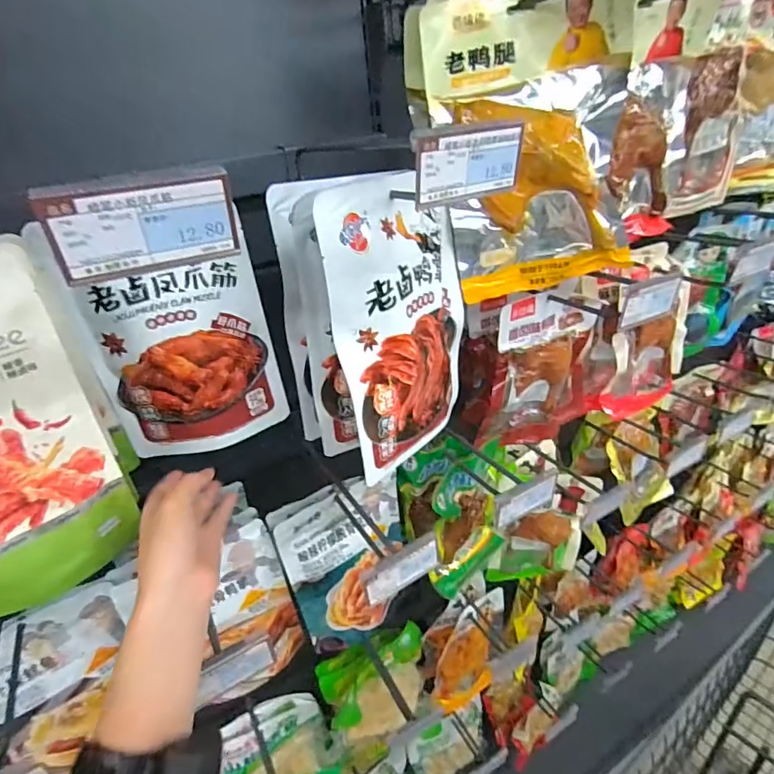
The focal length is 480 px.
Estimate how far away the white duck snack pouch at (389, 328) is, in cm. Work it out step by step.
Endpoints: (367, 177), (413, 455)
Actual size: about 25.3 cm
Size in the image = sqrt((413 - 367)^2 + (455 - 177)^2) = 282 px
Distance from the camera = focal length * actual size / size in the image = 480 * 25.3 / 282 = 43.1 cm
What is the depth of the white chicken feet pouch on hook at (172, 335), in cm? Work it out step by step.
Endpoints: (22, 230), (286, 418)
Actual size: about 30.3 cm
Size in the image = sqrt((286 - 22)^2 + (418 - 230)^2) = 324 px
Distance from the camera = focal length * actual size / size in the image = 480 * 30.3 / 324 = 44.9 cm
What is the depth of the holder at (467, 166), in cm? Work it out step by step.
Endpoints: (412, 149), (521, 149)
Actual size: about 6.7 cm
Size in the image = 521 - 412 = 109 px
Distance from the camera = focal length * actual size / size in the image = 480 * 6.7 / 109 = 29.5 cm
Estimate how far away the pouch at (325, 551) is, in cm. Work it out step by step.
Endpoints: (345, 481), (344, 645)
Actual size: about 20.6 cm
Size in the image = sqrt((345 - 344)^2 + (645 - 481)^2) = 164 px
Distance from the camera = focal length * actual size / size in the image = 480 * 20.6 / 164 = 60.3 cm
